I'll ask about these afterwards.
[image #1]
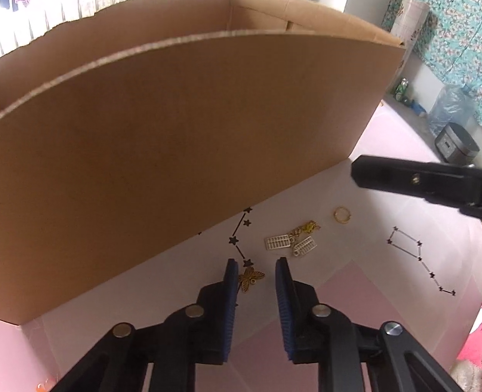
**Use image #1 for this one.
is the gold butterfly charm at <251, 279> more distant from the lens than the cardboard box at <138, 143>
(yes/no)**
Yes

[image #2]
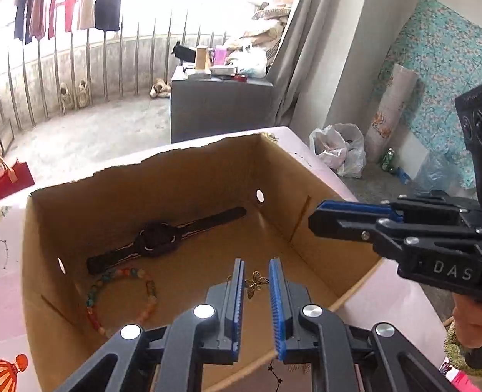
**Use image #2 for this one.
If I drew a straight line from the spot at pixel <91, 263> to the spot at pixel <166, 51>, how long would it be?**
86.5 in

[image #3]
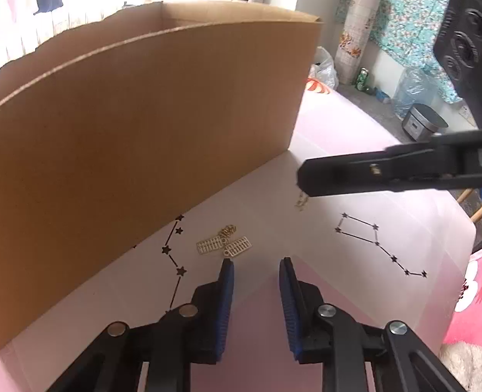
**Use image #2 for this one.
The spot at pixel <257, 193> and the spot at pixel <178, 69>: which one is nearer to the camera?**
The spot at pixel <257, 193>

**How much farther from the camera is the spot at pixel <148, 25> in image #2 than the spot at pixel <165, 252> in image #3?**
55.7 in

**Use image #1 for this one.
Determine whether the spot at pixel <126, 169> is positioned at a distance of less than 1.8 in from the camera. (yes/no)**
No

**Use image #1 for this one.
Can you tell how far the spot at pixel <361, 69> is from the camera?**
3.9 in

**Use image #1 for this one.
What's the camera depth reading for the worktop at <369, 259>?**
5.7 in

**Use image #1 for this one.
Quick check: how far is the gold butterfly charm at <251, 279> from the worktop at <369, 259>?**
3.3 in

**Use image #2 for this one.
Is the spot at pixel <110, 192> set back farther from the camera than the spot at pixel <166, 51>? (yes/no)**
No

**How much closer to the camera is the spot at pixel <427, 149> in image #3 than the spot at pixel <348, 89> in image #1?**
1.6 in

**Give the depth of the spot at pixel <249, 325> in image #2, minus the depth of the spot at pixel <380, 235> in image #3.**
2.9 in

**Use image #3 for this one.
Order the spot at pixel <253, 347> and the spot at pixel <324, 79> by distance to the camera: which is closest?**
The spot at pixel <253, 347>

